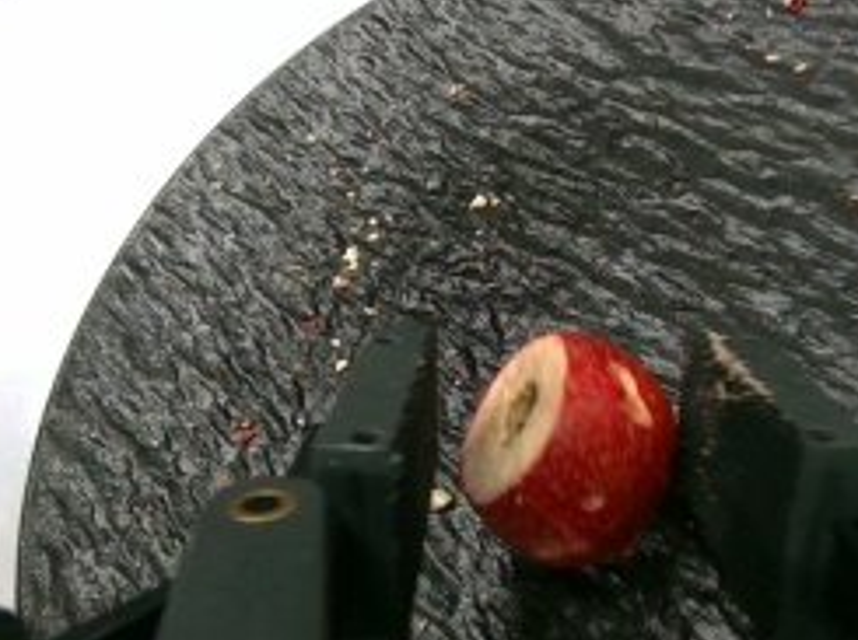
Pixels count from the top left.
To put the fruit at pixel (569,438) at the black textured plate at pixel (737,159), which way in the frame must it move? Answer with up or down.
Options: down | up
up
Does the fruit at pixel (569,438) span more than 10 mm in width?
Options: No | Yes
Yes
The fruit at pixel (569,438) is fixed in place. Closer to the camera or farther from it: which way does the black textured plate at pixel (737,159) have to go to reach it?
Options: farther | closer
closer
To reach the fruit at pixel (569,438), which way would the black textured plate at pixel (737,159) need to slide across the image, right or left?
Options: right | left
left
